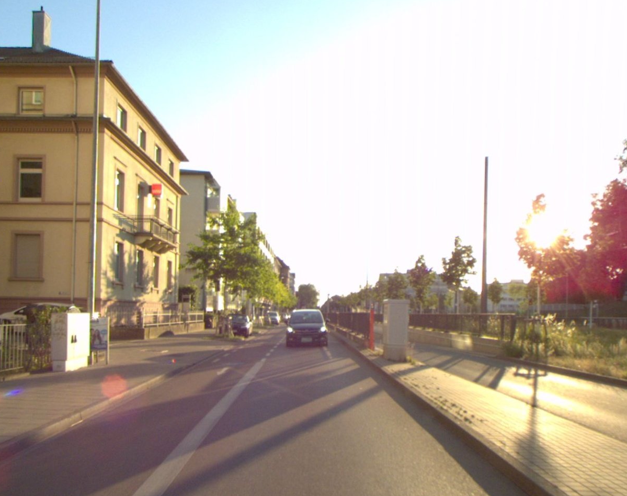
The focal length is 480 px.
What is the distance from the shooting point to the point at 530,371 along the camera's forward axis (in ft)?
44.6

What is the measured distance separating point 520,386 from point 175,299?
2669 centimetres

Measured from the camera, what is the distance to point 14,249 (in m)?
21.7

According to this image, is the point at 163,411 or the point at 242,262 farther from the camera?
the point at 242,262

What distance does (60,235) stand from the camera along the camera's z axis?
2176 centimetres

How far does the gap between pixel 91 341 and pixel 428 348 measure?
17459mm

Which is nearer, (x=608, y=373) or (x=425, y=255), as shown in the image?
(x=608, y=373)

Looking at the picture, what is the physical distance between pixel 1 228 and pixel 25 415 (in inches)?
719

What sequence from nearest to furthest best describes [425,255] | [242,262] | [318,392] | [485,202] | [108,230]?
[318,392] → [108,230] → [242,262] → [485,202] → [425,255]

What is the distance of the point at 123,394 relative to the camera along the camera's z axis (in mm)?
8742

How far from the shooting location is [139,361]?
14.0m

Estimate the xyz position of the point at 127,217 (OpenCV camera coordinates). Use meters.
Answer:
(-9.67, -1.48, 24.78)

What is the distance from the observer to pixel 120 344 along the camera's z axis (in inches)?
748

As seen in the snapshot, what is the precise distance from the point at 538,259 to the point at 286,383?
12.9 m

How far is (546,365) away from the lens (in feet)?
46.6

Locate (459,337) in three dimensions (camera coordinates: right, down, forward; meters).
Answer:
(7.02, 4.39, 22.91)

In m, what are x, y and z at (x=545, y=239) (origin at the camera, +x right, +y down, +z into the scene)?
(9.12, -0.24, 19.38)

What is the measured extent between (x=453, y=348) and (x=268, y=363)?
12643 millimetres

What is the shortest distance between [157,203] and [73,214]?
28.7 ft

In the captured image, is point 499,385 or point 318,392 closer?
point 318,392

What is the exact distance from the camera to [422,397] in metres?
8.05

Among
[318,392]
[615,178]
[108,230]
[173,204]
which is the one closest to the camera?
[318,392]

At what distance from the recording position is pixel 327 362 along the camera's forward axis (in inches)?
566
